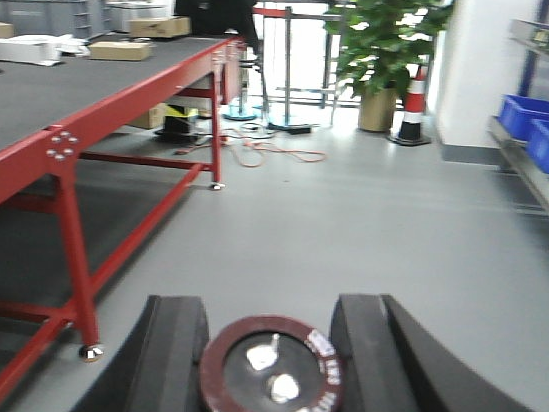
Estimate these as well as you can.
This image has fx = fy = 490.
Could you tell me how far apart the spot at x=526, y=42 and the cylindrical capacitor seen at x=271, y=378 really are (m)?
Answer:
2.87 m.
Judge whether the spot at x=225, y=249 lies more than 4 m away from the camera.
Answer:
No.
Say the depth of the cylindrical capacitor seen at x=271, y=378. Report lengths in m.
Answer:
0.09 m.
